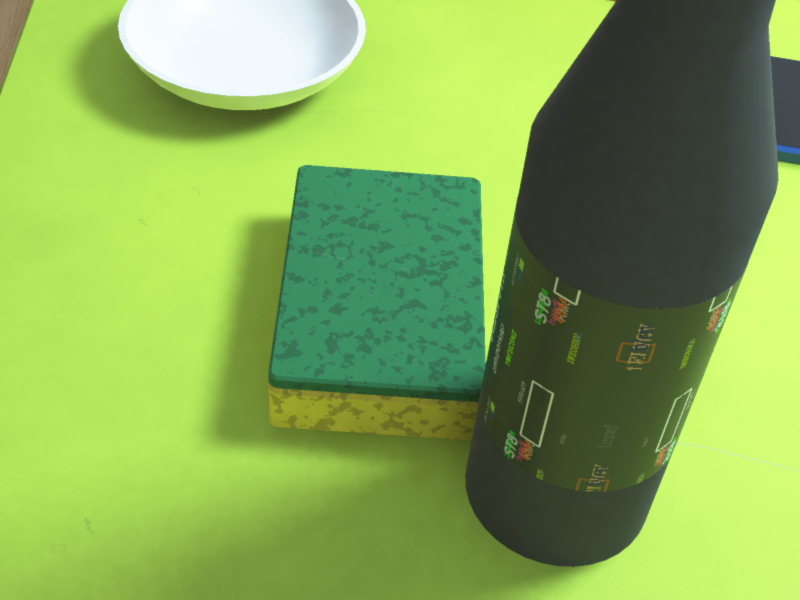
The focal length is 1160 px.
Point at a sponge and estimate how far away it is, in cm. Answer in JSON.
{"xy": [380, 305], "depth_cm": 39.2}
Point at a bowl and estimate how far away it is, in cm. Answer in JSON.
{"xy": [242, 47], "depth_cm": 53.2}
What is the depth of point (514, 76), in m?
0.54
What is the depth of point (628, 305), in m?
0.28
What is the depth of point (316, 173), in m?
0.44
